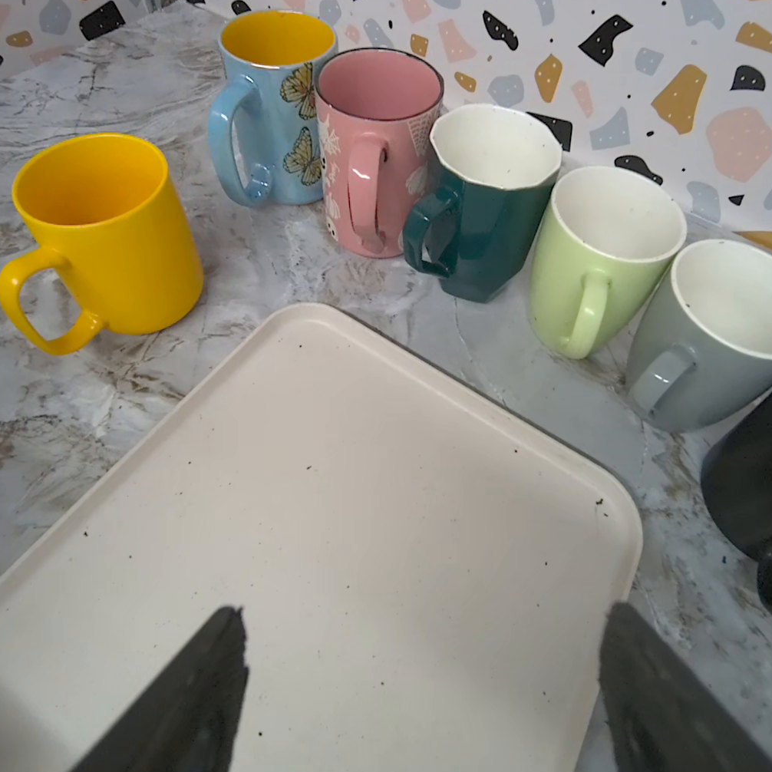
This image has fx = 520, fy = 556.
> If this photo were rotated 180 degrees, would the yellow mug end up left of centre?
No.
> Taking x to grow rightward, would the offset dx = x_object - x_centre for the yellow mug be positive or negative?
Negative.
> Suppose the image is cut down the middle and the two halves trade places. Would the handle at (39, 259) then sit in the right-hand half?
Yes.
> Could a small rightward step, from the camera's view, help line the gripper up with the handle?
No.
